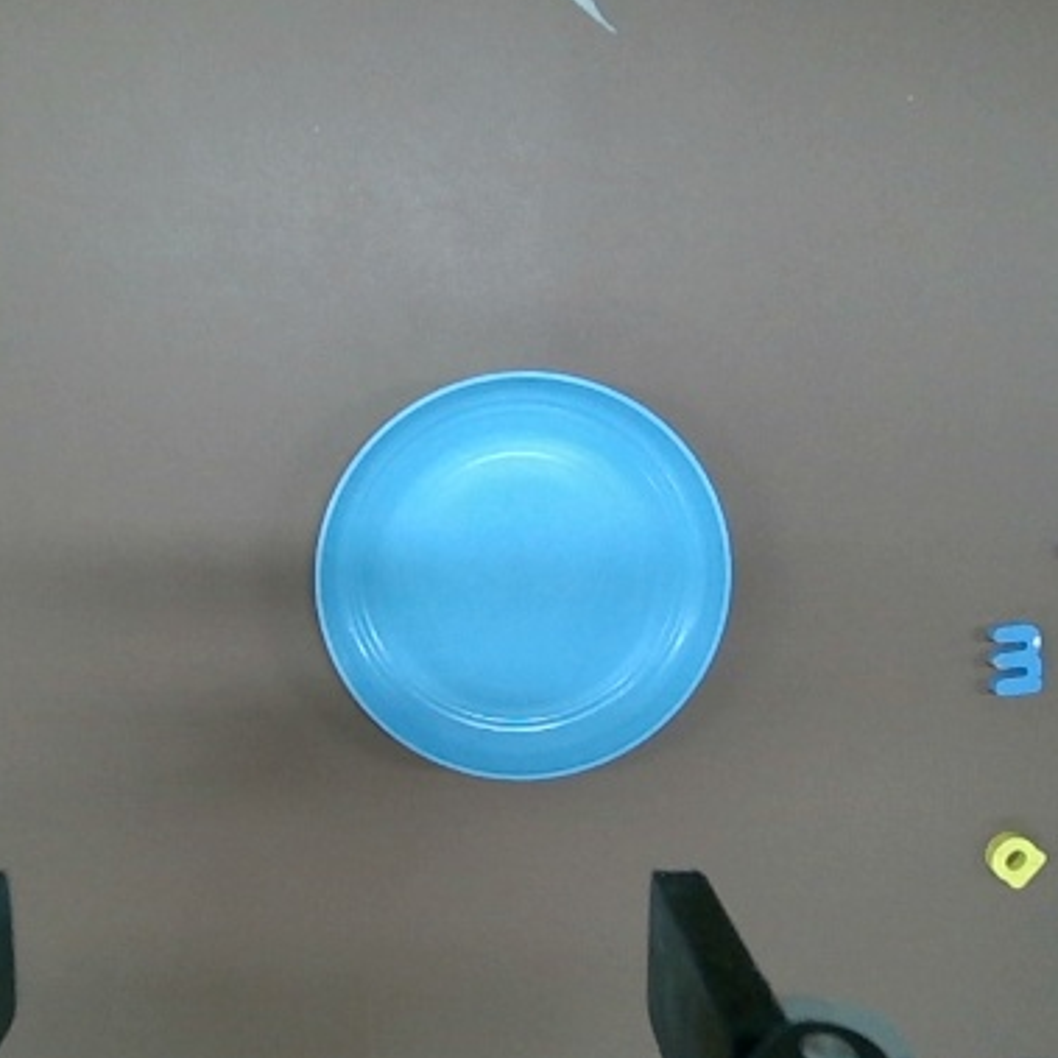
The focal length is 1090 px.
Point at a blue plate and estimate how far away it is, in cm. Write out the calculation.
Location: (520, 573)
Opposite edges: (316, 575), (729, 575)
Span in pixels = 729 - 316 = 413 px
True span ≈ 19.7 cm
Depth = focal length × true span / span in pixels = 1090 × 19.7 / 413 = 52.0 cm
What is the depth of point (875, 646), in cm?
54.8
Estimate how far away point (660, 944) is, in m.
0.15
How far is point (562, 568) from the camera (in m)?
0.53
